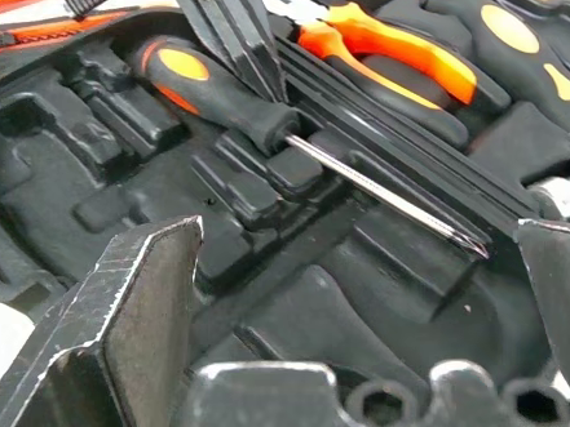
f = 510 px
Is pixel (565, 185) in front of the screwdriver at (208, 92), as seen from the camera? yes
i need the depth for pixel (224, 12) about 21 cm
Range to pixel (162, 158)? about 23 cm
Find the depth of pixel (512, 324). about 18 cm
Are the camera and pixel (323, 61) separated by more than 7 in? yes
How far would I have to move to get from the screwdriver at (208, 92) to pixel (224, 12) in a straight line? about 3 cm
